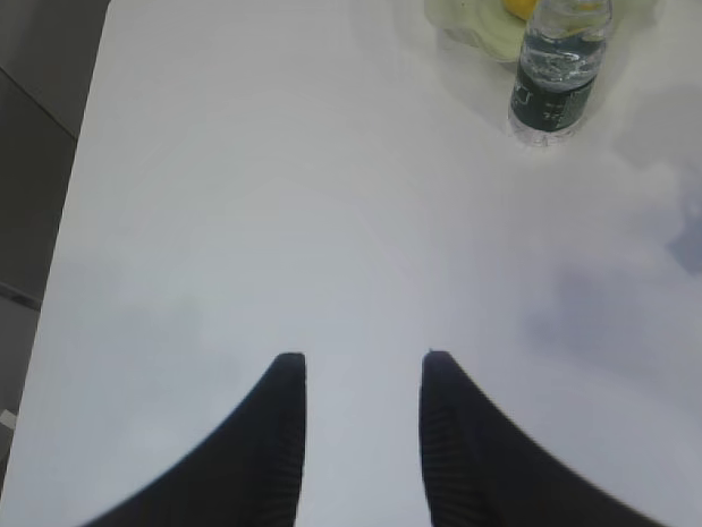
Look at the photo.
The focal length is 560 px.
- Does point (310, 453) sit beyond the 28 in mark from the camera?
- Nope.
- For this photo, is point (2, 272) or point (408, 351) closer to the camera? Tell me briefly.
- Point (408, 351), it seems.
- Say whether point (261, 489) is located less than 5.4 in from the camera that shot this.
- Yep.
